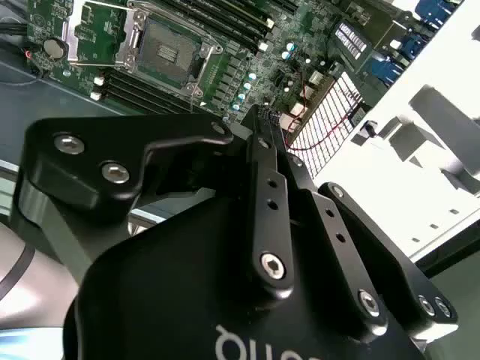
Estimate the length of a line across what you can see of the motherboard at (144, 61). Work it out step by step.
Physical size ≈ 32.1 cm
Opposite edges: (35, 61), (324, 61)
Size in pixels = 324 - 35 = 289 px
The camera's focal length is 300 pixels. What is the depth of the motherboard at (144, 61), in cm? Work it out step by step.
Distance from the camera = focal length · physical size / size in pixels = 300 · 32.1 / 289 = 33.3 cm
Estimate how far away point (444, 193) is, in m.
0.45
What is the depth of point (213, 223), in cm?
8.2
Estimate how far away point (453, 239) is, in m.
1.68
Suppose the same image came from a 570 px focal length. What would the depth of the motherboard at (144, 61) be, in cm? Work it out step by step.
Distance from the camera = focal length · physical size / size in pixels = 570 · 32.1 / 289 = 63.3 cm
